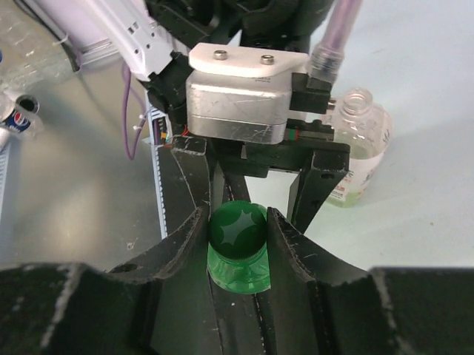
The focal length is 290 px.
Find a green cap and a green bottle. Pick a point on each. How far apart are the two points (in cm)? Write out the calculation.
Green cap: pixel (238, 223), depth ~ 13.8 cm
Green bottle: pixel (238, 257), depth ~ 13.8 cm
Gap in the image plane ~ 1.6 cm
Depth gap = 13.8 - 13.8 = 0.0 cm
Straight-line distance = sqrt(gap in the image plane**2 + depth gap**2) = sqrt(1.6**2 + 0.0**2) = 1.6 cm
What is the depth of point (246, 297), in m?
0.43
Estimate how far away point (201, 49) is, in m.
0.12
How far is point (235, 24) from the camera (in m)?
0.22
